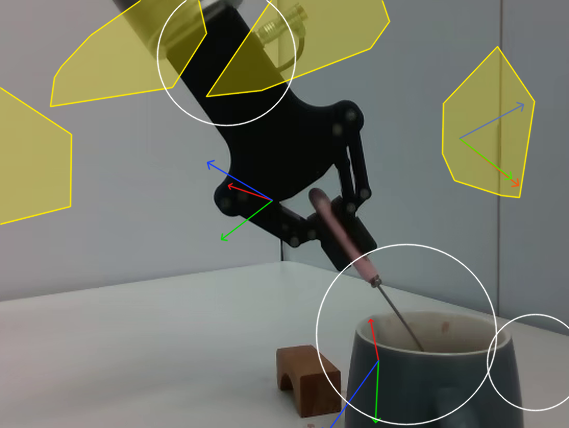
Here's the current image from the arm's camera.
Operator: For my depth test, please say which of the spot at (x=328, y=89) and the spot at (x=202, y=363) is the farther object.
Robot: The spot at (x=328, y=89).
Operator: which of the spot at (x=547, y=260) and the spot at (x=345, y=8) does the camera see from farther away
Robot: The spot at (x=345, y=8).
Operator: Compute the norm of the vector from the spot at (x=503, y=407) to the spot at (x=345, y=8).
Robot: About 665mm.
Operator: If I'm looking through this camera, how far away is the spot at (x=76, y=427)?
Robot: About 437mm.
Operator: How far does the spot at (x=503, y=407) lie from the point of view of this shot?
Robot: About 302mm.
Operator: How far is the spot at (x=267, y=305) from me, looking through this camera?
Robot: About 751mm.
